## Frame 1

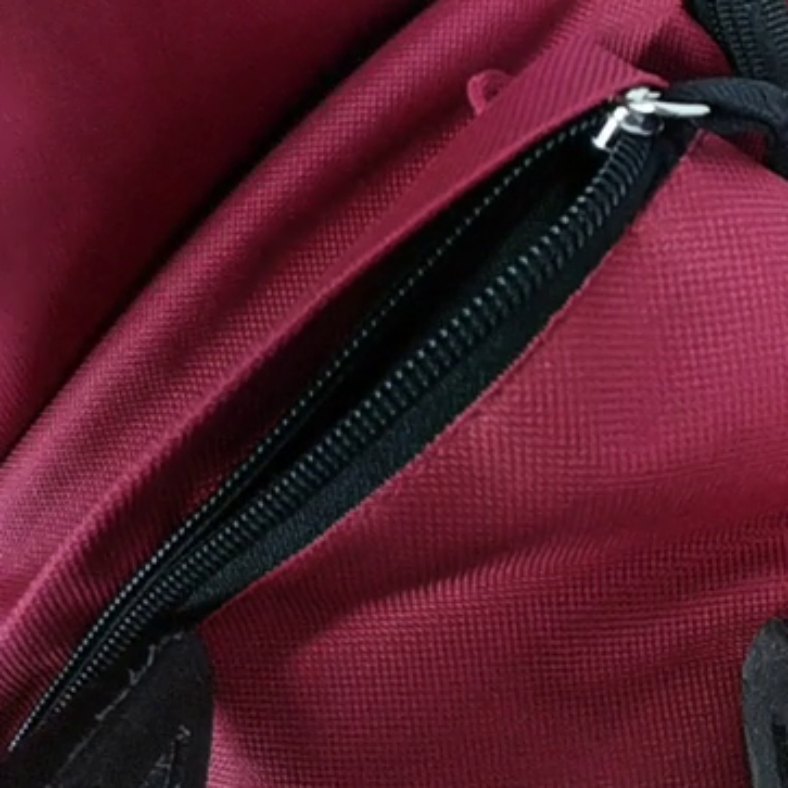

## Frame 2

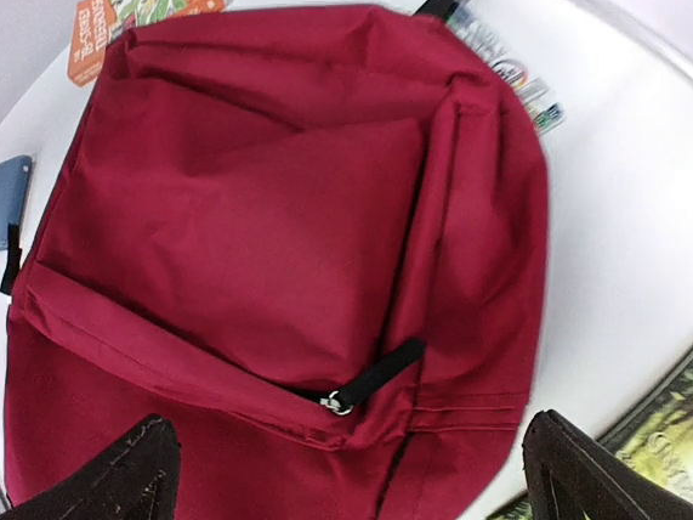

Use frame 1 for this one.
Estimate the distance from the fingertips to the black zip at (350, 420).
~4.0 centimetres
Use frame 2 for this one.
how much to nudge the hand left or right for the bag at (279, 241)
3.9 centimetres to the left
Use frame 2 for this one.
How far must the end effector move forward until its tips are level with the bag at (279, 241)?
~11.9 centimetres
